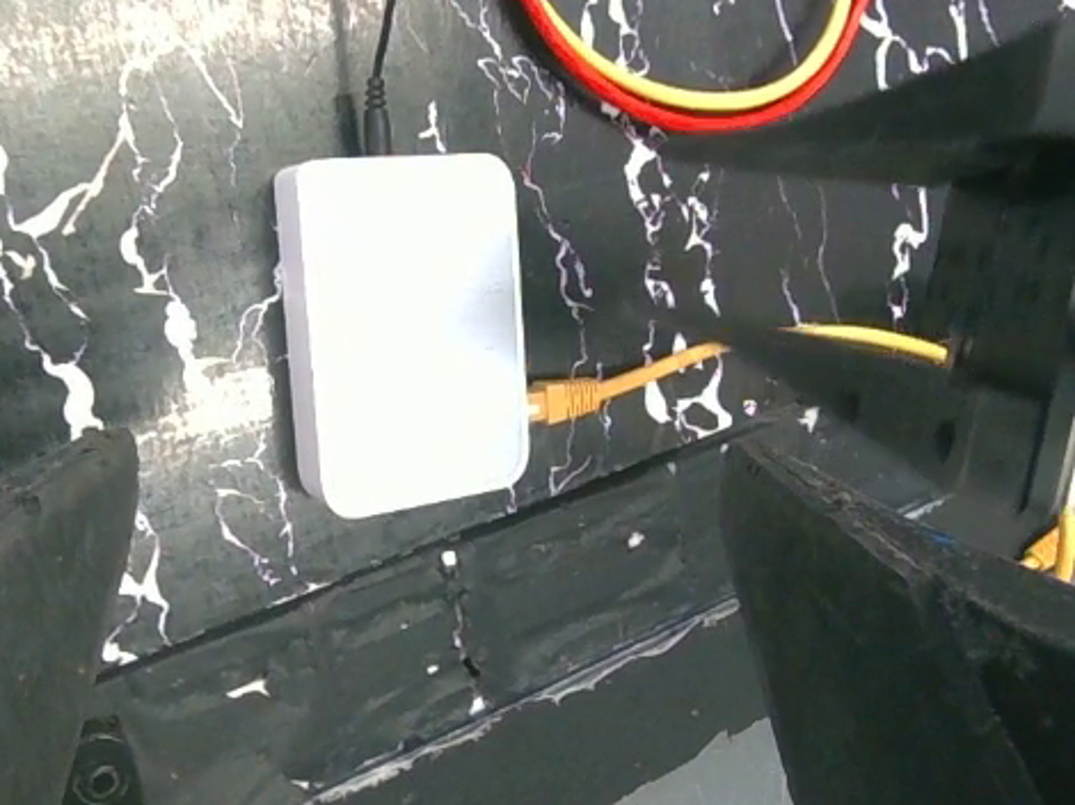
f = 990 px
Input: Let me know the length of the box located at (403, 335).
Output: 10.3 cm
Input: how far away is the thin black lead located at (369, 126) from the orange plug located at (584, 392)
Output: 11.2 cm
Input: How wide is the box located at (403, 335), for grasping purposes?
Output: 7.2 cm
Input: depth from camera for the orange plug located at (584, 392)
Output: 33.3 cm
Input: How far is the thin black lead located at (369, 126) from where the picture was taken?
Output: 30.2 cm
